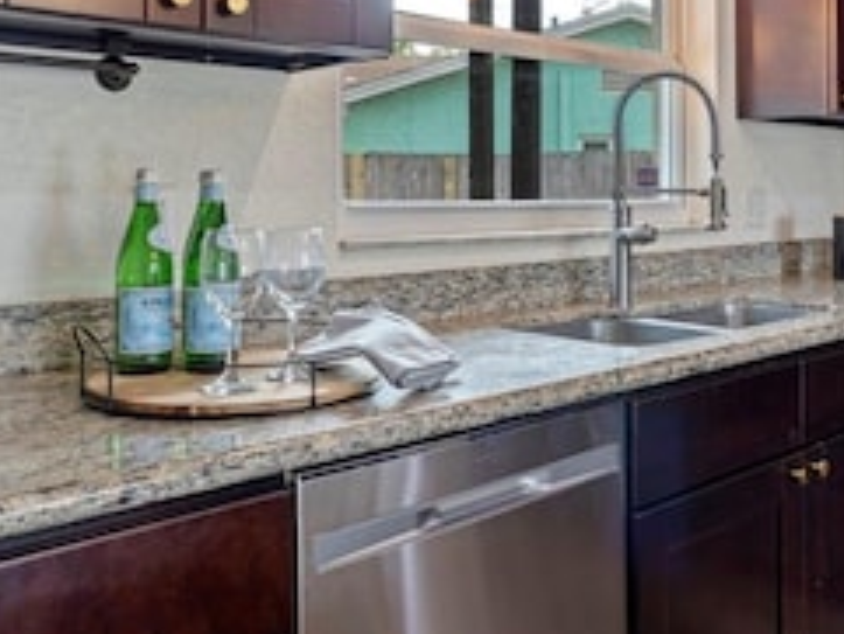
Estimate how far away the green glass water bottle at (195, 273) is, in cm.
150.6
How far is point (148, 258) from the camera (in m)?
1.482
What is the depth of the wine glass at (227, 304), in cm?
153.8
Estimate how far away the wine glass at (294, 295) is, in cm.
144.8
